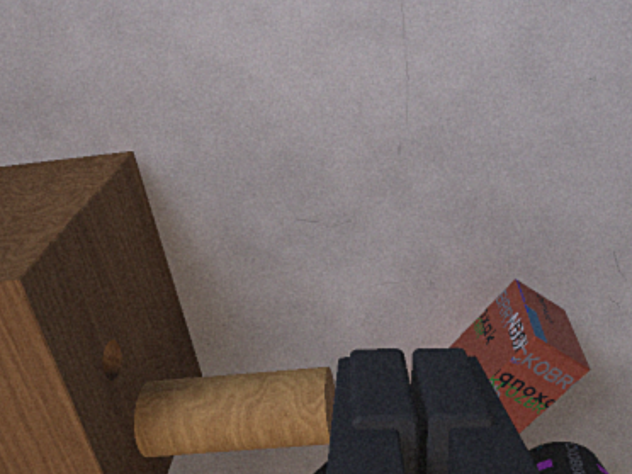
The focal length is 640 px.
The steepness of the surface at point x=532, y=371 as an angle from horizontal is 0 degrees.
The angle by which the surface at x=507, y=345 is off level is 90 degrees.
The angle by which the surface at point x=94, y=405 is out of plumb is 0 degrees.
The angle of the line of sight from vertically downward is 31 degrees.
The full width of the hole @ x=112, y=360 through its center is 1.3cm.
